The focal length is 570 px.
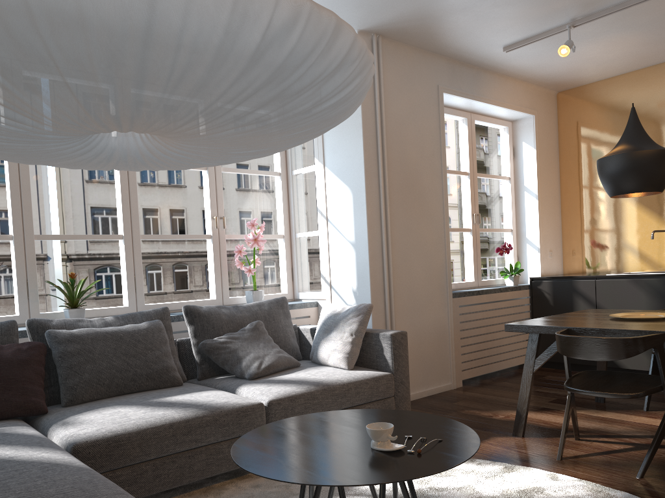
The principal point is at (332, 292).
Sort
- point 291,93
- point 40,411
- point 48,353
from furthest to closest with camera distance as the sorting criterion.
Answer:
point 48,353 > point 40,411 > point 291,93

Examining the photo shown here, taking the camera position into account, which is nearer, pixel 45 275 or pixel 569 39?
pixel 569 39

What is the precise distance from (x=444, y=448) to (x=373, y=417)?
472 mm

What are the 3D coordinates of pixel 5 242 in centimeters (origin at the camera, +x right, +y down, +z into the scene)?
(-2880, -440, 5058)

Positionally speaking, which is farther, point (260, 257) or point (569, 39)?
point (260, 257)

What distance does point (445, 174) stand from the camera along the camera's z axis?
15.7 ft

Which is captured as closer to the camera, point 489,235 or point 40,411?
point 40,411

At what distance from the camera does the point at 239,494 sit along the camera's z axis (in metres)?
2.75

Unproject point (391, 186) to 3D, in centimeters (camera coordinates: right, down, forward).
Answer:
(45, -81, 439)

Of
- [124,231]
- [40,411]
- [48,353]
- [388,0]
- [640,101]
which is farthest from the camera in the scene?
[640,101]

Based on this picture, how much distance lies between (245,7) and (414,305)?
11.8 ft

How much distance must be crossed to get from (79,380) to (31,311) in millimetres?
944

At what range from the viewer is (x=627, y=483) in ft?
8.74

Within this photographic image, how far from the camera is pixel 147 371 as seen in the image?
10.5 ft

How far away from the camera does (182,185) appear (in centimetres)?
5212

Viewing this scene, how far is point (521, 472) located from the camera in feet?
9.31

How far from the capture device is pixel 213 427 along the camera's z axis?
275 cm

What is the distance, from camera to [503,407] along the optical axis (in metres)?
4.16

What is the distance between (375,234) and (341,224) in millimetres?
308

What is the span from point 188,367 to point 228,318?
41 cm

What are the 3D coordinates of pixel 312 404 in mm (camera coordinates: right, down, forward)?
(-112, 614, 3138)

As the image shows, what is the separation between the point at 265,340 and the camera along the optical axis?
3.75 meters

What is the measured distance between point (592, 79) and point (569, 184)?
40.5 inches
